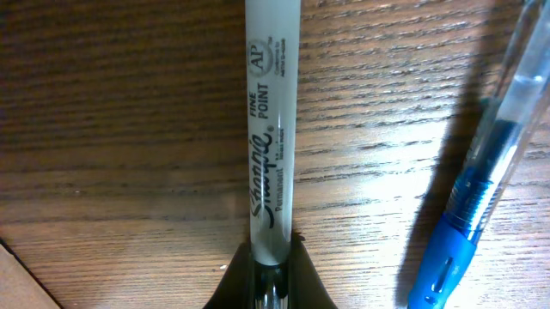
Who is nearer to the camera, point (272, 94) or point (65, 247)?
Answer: point (272, 94)
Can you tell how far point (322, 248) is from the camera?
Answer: 9.6 centimeters
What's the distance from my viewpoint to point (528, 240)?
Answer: 9.0 centimeters
